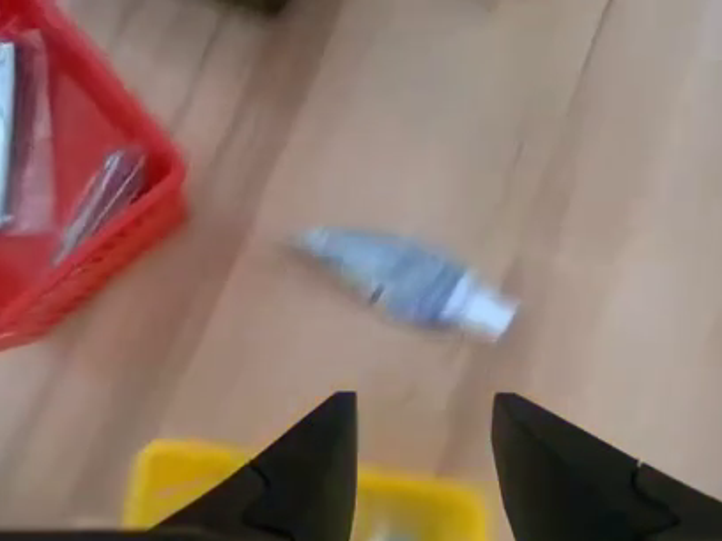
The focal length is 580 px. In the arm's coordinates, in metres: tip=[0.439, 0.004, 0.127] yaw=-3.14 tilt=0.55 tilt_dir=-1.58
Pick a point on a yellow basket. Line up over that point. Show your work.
Yellow basket: pixel (425, 511)
Spot straight below the gripper: (400, 432)
Gap right in the image ~ 0.008 m
Gap up in the image ~ -0.030 m
Image right, in the arm's axes = (cos(yaw), sin(yaw)) = (cos(-3.14), sin(-3.14)) = (-1.000, -0.002)
Image up, in the arm's axes = (-sin(yaw), cos(yaw)) = (0.002, -1.000)
Move = gap right * image right + gap up * image up = 0.008 * (-1.000, -0.002) + (-0.030) * (0.002, -1.000) = (-0.008, 0.030) m
New position = tip + move = (0.439, 0.004) + (-0.008, 0.030) = (0.431, 0.034) m
Distance to move = sqrt((-0.008)**2 + 0.030**2) = 0.031 m
Lined up to begin with (within 0.02 m)? 0.031 >= 0.02, so no
